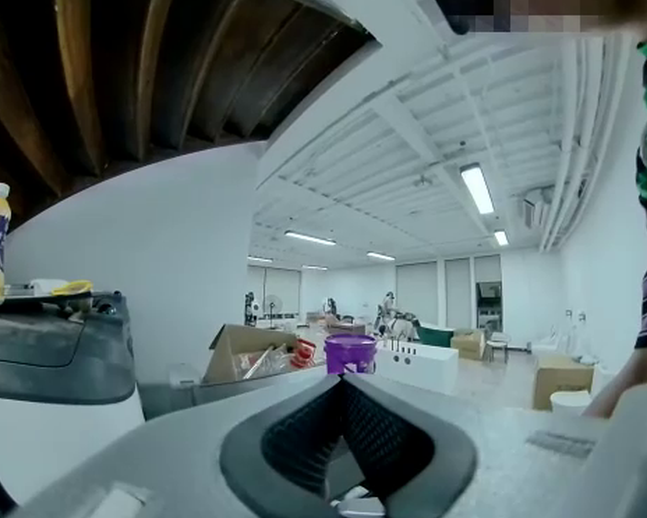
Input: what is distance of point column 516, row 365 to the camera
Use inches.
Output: 117.8
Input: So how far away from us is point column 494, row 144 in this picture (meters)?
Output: 1.568
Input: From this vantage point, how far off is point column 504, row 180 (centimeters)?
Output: 205.1
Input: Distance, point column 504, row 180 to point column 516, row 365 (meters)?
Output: 3.741
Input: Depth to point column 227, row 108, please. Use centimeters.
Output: 113.8
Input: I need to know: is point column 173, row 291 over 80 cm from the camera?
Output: yes
